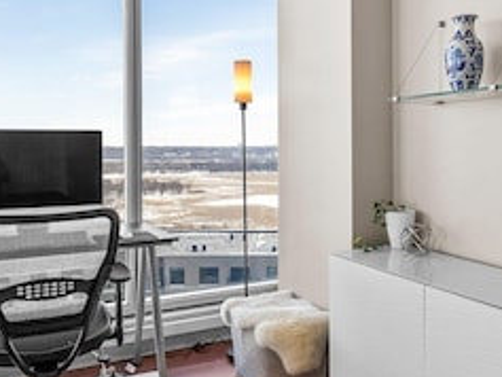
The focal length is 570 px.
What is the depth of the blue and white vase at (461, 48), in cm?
219.7
